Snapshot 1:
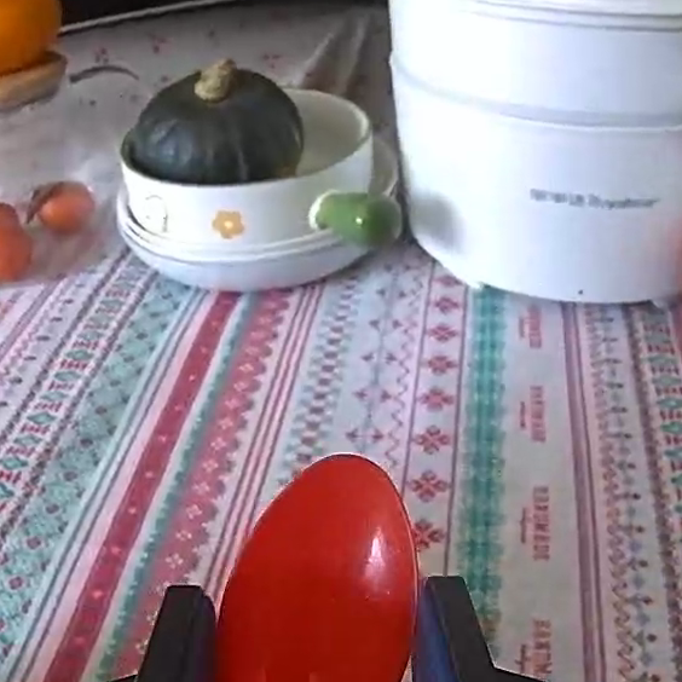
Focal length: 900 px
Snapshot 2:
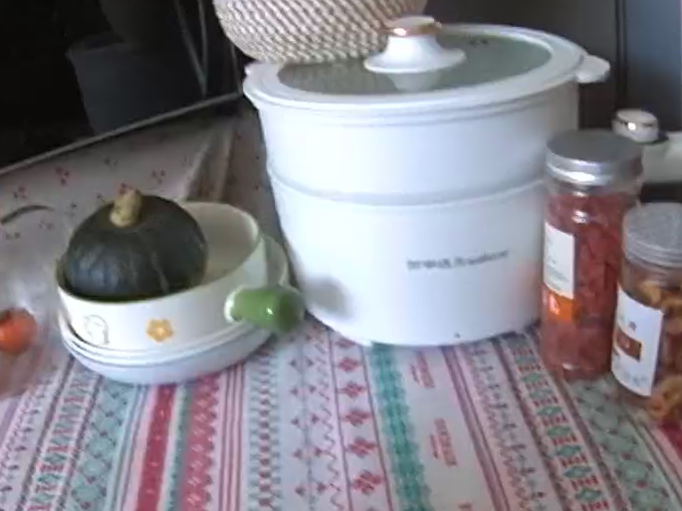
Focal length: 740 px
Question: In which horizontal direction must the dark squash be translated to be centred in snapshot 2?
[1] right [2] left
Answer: 1

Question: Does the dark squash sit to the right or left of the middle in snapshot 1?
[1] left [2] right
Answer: 1

